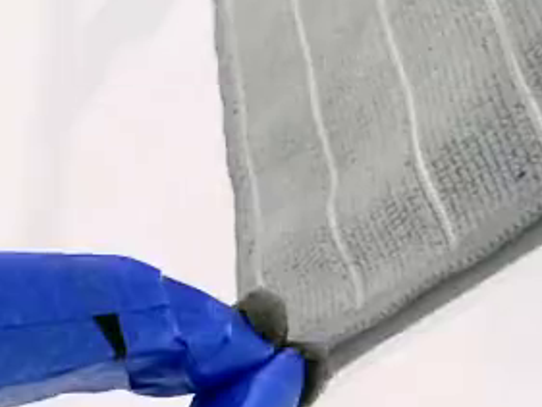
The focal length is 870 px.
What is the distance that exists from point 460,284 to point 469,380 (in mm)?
19

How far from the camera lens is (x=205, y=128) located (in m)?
0.235

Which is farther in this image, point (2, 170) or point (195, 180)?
point (2, 170)

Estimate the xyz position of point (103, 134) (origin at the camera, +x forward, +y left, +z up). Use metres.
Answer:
(0.283, 0.052, 0.021)

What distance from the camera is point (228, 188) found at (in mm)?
217

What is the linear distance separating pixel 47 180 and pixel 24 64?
7.3 centimetres

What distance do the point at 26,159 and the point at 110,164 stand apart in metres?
0.067

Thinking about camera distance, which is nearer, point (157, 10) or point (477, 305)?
point (477, 305)

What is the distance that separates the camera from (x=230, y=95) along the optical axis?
22.8 cm

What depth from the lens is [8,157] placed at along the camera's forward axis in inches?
13.36

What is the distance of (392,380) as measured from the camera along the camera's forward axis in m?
0.161

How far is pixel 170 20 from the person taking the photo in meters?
0.270

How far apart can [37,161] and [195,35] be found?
0.092 m

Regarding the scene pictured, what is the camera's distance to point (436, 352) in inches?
6.12

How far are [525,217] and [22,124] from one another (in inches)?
9.37

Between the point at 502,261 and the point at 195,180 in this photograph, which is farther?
the point at 195,180

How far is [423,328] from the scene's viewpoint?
0.159 metres

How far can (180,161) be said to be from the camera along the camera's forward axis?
0.785 feet

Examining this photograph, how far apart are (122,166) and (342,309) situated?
11.7cm

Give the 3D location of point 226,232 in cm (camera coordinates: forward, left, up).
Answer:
(21.1, 1.1, -0.7)

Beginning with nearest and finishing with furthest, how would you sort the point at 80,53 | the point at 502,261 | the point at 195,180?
the point at 502,261 → the point at 195,180 → the point at 80,53

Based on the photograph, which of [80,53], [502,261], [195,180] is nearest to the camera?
[502,261]

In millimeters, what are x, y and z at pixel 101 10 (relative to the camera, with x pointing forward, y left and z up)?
(316, 58, 66)
